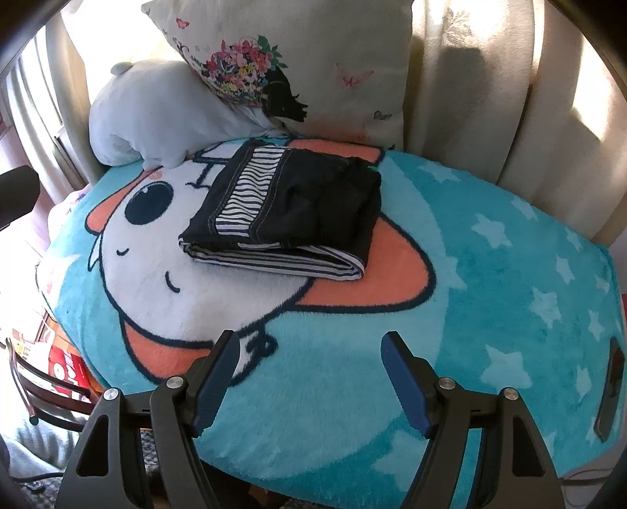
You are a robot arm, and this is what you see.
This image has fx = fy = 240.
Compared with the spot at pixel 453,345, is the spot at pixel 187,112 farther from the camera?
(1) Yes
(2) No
(1)
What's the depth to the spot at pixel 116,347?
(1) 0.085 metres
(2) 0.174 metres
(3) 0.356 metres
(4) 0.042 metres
(2)
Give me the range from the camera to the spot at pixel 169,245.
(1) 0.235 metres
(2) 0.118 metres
(1)
